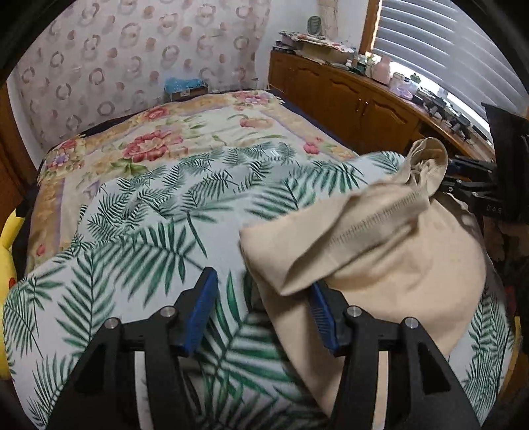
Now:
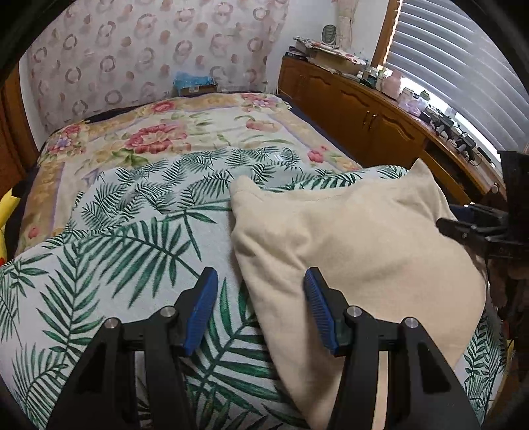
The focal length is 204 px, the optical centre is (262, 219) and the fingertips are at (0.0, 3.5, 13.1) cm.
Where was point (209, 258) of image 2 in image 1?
[215, 255]
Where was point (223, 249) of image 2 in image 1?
[227, 246]
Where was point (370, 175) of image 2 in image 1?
[365, 164]
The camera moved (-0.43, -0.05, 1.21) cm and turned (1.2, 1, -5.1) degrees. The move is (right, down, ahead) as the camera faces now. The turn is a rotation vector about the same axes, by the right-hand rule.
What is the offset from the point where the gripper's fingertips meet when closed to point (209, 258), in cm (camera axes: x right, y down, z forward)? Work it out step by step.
Same point in image 1: (215, 255)
Lens distortion: small
With the camera's turn undone = (215, 255) rotated by (-1.2, -1, 5.1) degrees = (208, 255)
Parallax in y = 255 - 258 = -3 px, too small to triangulate
Estimated depth ≈ 13.8 cm
Right of the camera = (x - centre x) * depth / focal length = (209 - 262) * 13.8 / 204 = -3.6 cm
Down from the camera = (y - centre y) * depth / focal length = (258 - 219) * 13.8 / 204 = 2.6 cm
From the fingertips = (right, down, depth) - fingertips = (-3.6, 2.6, 13.8) - (0.0, 3.5, 13.1) = (-3.6, -0.9, 0.7) cm
Would the fingertips close on that exact spot? maybe
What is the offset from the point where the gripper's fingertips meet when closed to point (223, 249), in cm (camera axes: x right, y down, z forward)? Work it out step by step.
Same point in image 1: (227, 246)
Lens distortion: small
With the camera's turn undone = (227, 246) rotated by (-1.2, -1, 5.1) degrees = (221, 247)
Parallax in x = 221 - 223 = -2 px, too small to triangulate
Estimated depth ≈ 14.4 cm
Right of the camera ≈ -2.9 cm
Down from the camera ≈ 2.2 cm
From the fingertips = (right, down, depth) - fingertips = (-2.9, 2.2, 14.4) - (0.0, 3.5, 13.1) = (-2.9, -1.3, 1.3) cm
Would the fingertips close on that exact spot? no
